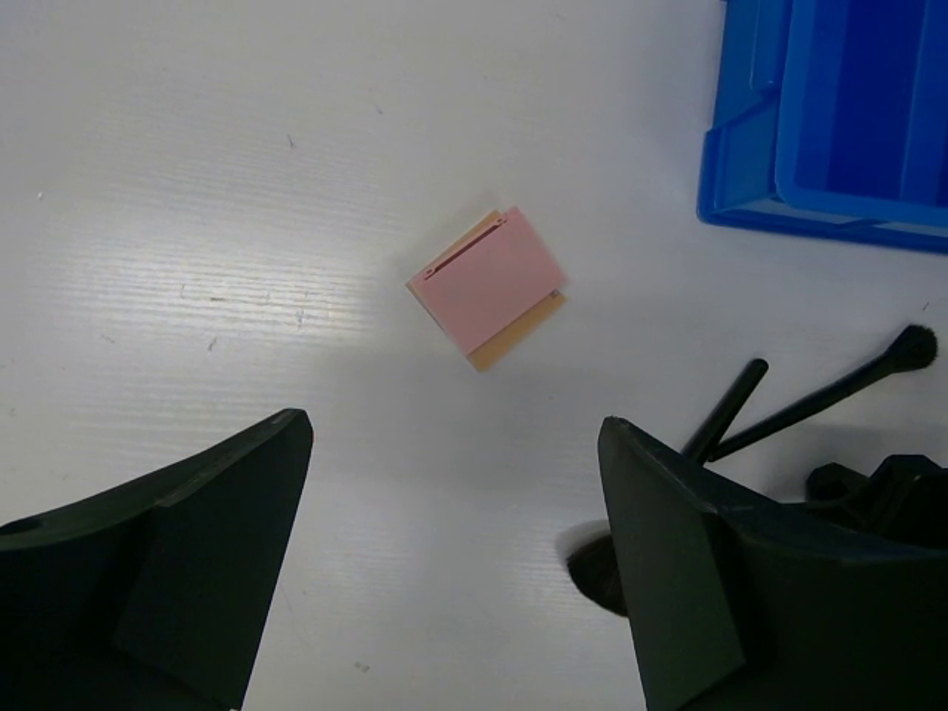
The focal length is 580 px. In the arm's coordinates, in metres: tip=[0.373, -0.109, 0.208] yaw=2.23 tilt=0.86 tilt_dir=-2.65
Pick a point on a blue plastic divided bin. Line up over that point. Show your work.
Blue plastic divided bin: pixel (827, 139)
Spot straight below the gripper: (405, 376)
Error right in the image ≈ 0.264 m
Error up in the image ≈ 0.148 m
Image right, in the arm's axes = (cos(yaw), sin(yaw)) = (cos(2.23), sin(2.23)) = (-0.612, 0.790)
Image up, in the arm's axes = (-sin(yaw), cos(yaw)) = (-0.790, -0.612)
Move = error right × image right + error up × image up = 0.264 × (-0.612, 0.790) + 0.148 × (-0.790, -0.612) = (-0.278, 0.118) m
New position = tip + move = (0.373, -0.109) + (-0.278, 0.118) = (0.095, 0.009) m
Length of the move = √((-0.278)² + 0.118²) = 0.302 m
Lined up before moving (within 0.02 m)? 0.302 ≥ 0.02, so no
